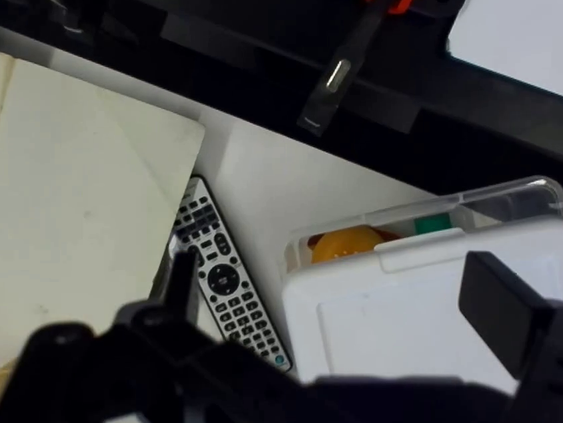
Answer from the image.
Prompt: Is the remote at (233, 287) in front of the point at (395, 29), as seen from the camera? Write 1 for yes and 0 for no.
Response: 0

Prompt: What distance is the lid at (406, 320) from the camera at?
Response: roughly 0.353m

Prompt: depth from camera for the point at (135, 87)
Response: roughly 0.448m

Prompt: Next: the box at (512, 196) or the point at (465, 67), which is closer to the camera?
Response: the point at (465, 67)

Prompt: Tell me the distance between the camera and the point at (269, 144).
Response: roughly 0.453m

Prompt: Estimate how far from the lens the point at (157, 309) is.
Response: roughly 0.116m

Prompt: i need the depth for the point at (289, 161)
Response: roughly 0.455m

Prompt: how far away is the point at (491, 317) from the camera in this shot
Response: roughly 0.146m

